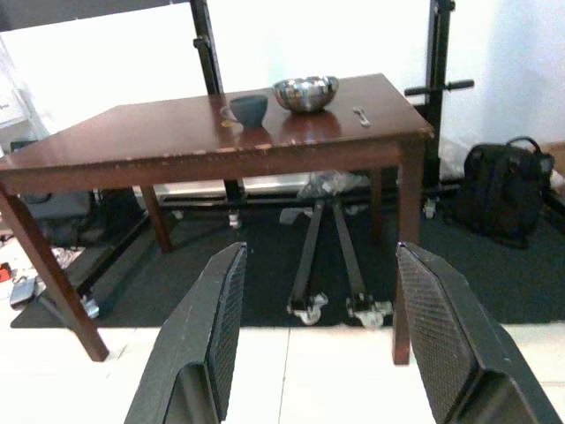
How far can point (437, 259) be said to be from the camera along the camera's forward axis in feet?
0.32

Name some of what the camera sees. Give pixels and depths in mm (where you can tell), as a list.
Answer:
- black backpack (508, 190)
- shiny metal bowl (305, 91): 815 mm
- blue cup (249, 109): 776 mm
- dark brown wooden table (158, 133)
- spoon (360, 114): 788 mm

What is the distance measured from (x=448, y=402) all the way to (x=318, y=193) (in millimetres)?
1503

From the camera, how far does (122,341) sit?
1.14m

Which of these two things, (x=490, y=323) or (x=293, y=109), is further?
(x=293, y=109)

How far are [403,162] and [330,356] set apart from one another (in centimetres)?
60.0

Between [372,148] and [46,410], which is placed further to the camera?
[46,410]

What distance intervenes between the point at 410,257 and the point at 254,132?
0.71 meters

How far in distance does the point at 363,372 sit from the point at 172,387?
1000 millimetres

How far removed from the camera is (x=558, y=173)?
145.7 cm

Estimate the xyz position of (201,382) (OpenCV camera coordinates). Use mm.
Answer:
(-15, 34, 69)

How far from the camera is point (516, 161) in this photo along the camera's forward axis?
130.9 centimetres

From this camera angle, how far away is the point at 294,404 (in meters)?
0.89

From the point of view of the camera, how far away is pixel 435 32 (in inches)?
49.34

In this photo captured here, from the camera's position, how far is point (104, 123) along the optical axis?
1.05 m

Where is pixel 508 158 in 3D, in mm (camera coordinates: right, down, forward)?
(842, -183, 1319)

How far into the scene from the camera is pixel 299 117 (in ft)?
2.75

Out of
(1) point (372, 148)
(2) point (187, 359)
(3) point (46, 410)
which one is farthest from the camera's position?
(3) point (46, 410)
